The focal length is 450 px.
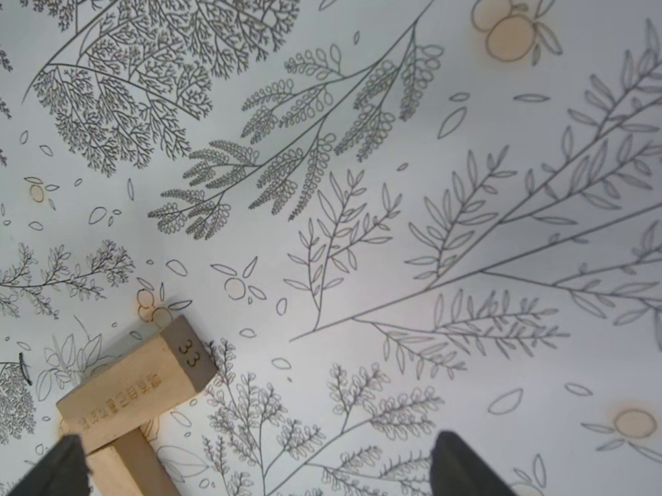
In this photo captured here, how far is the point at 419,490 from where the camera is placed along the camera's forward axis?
16.4cm

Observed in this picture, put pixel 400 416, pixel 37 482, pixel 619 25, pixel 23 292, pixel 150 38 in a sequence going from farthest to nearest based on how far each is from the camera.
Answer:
pixel 23 292 > pixel 400 416 > pixel 150 38 > pixel 619 25 > pixel 37 482

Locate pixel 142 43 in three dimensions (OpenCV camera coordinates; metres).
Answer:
(-0.063, -0.063, 0.137)

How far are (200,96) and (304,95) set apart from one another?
3.5 centimetres

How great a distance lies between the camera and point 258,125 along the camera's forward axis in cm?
13.6

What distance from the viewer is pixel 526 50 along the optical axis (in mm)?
114

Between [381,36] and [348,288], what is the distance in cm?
7.0

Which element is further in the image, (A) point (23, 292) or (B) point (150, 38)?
(A) point (23, 292)

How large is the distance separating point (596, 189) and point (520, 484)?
0.09m

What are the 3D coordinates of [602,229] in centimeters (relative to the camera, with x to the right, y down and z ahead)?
(6.4, -0.5, 12.4)

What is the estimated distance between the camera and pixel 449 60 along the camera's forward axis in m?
0.12

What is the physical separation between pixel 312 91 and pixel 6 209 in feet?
0.48

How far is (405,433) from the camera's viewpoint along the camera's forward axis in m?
0.16

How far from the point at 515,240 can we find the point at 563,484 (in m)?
0.07

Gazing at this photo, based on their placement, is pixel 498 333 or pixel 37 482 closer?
pixel 37 482

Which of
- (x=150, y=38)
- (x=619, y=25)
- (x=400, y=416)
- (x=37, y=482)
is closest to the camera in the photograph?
(x=37, y=482)

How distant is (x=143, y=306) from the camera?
17.3cm

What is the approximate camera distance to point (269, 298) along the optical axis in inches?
6.13

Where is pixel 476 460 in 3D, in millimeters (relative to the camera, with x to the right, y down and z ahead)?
(25, 36, 94)

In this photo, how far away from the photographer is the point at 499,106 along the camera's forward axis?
0.12 metres

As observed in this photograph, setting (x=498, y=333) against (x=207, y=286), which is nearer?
(x=498, y=333)

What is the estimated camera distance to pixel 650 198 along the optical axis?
11.9 centimetres

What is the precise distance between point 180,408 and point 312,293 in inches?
3.17
